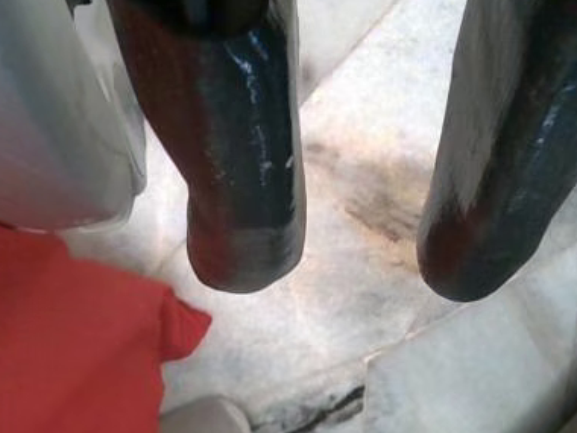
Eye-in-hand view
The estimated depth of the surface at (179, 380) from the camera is 25.7 inches.
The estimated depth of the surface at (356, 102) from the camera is 24.5 inches.
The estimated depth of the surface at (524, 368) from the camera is 29.3 inches.
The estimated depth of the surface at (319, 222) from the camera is 25.4 inches.
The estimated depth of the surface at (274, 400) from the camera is 26.9 inches.
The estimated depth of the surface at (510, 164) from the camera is 2.5 inches.
